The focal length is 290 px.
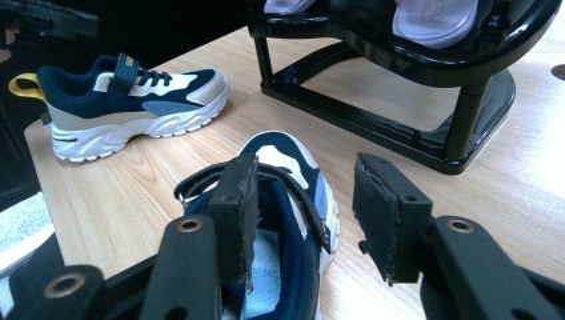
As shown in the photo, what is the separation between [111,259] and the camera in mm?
242

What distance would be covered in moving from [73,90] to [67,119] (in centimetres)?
3.4

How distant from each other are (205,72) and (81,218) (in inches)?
8.44

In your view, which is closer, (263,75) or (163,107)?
(163,107)

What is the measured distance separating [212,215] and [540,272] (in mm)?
221

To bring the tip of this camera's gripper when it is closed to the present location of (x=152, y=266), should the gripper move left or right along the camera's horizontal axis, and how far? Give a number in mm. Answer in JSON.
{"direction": "left", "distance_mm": 38}

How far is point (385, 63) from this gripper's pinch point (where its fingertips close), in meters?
0.15

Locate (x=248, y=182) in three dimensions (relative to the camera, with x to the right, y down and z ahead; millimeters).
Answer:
(-10, 7, 86)

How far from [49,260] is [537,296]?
0.41 meters

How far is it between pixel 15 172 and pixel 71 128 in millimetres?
148

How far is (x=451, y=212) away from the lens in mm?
224

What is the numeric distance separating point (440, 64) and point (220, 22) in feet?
3.99

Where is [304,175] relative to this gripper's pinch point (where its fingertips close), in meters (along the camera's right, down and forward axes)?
(0.008, 0.005, 0.098)

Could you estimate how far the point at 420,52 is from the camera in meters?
0.20

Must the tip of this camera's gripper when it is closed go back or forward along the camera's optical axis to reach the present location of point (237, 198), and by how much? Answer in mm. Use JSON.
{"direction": "back", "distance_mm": 38}

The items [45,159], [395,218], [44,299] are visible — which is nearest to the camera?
[44,299]

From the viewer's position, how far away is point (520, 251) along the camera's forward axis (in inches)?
7.67

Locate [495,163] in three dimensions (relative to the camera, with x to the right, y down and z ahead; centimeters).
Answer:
(18.7, 0.3, 25.2)

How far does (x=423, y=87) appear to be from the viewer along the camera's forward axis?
0.35 m

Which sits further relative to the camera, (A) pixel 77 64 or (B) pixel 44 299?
(A) pixel 77 64

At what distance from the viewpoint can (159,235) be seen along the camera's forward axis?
0.25 m

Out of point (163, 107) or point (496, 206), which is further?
point (163, 107)

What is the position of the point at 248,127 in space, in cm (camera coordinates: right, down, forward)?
(-4.0, -3.9, 35.0)

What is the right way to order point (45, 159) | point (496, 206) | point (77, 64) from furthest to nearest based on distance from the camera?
1. point (77, 64)
2. point (45, 159)
3. point (496, 206)

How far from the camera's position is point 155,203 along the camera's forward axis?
282 millimetres

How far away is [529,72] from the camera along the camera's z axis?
34.2 cm

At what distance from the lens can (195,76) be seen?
36.6 cm
